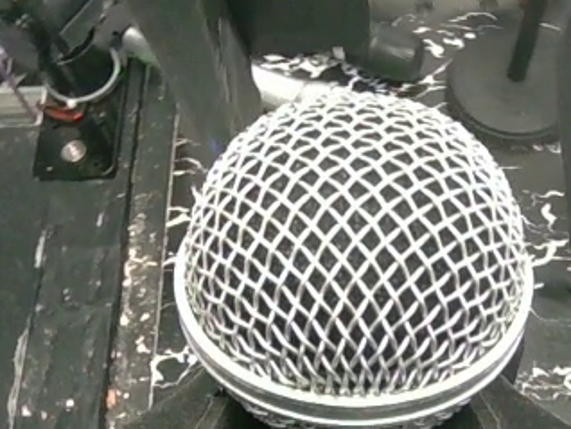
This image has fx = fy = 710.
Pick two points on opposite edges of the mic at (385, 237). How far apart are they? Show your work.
True size ≈ 4.7 cm
Edges: (227, 387), (481, 147)
Size in pixels = √((481 - 227)² + (387 - 147)²) = 349 px
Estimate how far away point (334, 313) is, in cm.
8.4
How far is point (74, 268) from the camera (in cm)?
55.8
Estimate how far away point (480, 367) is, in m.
0.089
